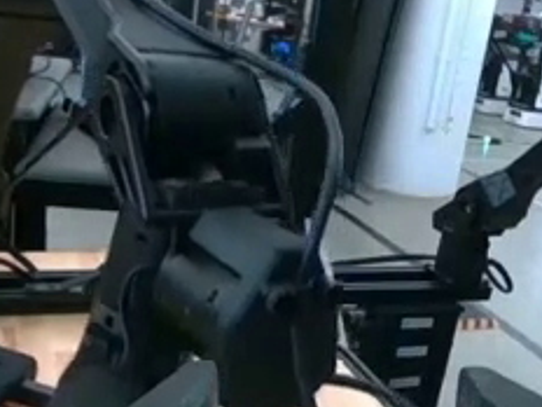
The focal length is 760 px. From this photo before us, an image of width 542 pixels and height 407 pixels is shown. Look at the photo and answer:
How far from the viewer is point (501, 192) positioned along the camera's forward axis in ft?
2.731

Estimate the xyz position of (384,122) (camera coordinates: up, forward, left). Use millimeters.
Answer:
(390, 3771, -557)

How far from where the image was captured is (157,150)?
0.933ft

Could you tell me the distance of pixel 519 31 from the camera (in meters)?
4.641

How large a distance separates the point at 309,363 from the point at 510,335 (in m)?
2.547

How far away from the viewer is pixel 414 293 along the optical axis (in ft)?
2.743

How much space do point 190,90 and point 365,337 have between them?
1.905ft

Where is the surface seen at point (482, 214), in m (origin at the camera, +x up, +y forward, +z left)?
(-0.013, 0.846, -0.236)

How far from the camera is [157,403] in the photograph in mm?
89

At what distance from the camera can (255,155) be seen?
0.962ft

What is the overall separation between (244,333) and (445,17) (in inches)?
138.04

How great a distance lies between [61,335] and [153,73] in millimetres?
517

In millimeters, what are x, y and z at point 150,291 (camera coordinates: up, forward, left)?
(-33, 283, 45)

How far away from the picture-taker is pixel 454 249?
870 mm

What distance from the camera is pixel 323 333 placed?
267mm

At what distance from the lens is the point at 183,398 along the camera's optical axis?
0.295 ft
